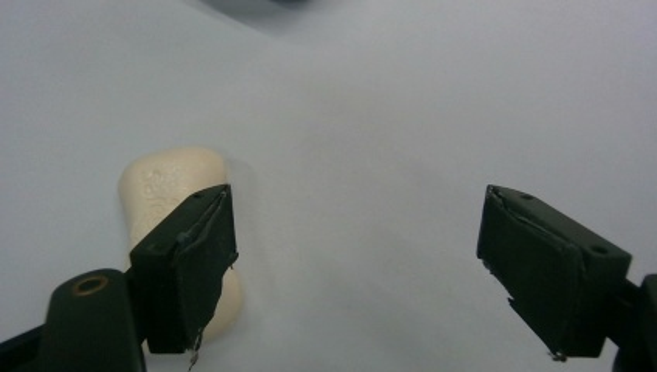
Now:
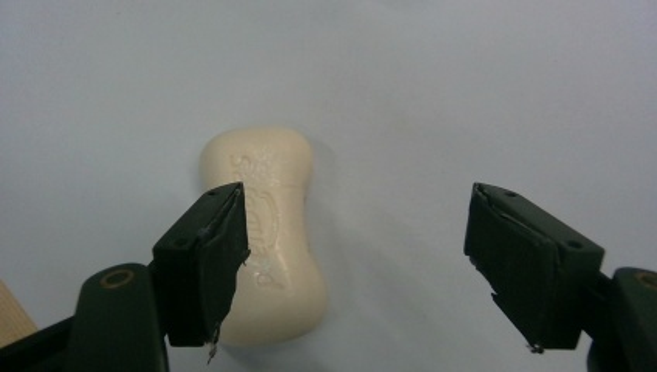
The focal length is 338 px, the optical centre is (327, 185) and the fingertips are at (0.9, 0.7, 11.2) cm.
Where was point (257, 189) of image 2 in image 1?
[167, 197]
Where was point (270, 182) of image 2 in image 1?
[179, 189]
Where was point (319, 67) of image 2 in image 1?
[238, 99]
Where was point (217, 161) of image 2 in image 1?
[133, 179]
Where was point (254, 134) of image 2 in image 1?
[167, 152]
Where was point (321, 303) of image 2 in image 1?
[235, 304]
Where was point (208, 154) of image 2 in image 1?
[126, 176]
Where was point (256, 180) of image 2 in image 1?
[166, 189]
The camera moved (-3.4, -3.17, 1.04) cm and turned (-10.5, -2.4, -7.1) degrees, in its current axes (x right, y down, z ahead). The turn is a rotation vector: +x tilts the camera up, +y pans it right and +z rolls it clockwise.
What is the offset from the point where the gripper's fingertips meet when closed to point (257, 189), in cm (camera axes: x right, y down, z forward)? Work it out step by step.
Same point in image 1: (167, 197)
Lens distortion: small
Corrected for the turn = (167, 197) rotated by (10.5, 2.4, 7.1) degrees = (185, 116)
Shift in y = 116 - 189 = -73 px
Pixels from centre = 116 - 185 = -69 px
Depth = (focal length × move down - pixels from centre × move ahead) / shift = (338 × (-3.17) - (-69) × 1.04) / (-73) = (-1071.46 - (-71.76)) / (-73) = -999.7 / (-73) = 13.7 cm
Right of the camera = (x - centre x) × depth / focal length = (257 - 327) × 13.7 / 338 = -2.8 cm
Down from the camera = (y - centre y) × depth / focal length = (189 - 185) × 13.7 / 338 = 0.2 cm
From the fingertips = (right, down, depth) - fingertips = (-2.8, 0.2, 13.7) - (0.9, 0.7, 11.2) = (-3.7, -0.5, 2.5) cm
Would closing now pinch that exact spot? no
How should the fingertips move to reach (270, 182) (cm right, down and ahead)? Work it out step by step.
Same point in image 1: (179, 189)
Lens distortion: small
Corrected for the turn = (179, 189) rotated by (10.5, 2.4, 7.1) degrees = (197, 109)
Shift in x = 197 - 270 = -73 px
Pixels from centre = 197 - 327 = -130 px
Depth = (focal length × move right - pixels from centre × move ahead) / shift = (338 × (-3.4) - (-130) × 1.04) / (-73) = (-1149.2 - (-135.2)) / (-73) = -1014 / (-73) = 13.9 cm
Right of the camera = (x - centre x) × depth / focal length = (270 - 327) × 13.9 / 338 = -2.3 cm
Down from the camera = (y - centre y) × depth / focal length = (182 - 185) × 13.9 / 338 = -0.1 cm
From the fingertips = (right, down, depth) - fingertips = (-2.3, -0.1, 13.9) - (0.9, 0.7, 11.2) = (-3.2, -0.8, 2.7) cm
Would closing now pinch that exact spot? no
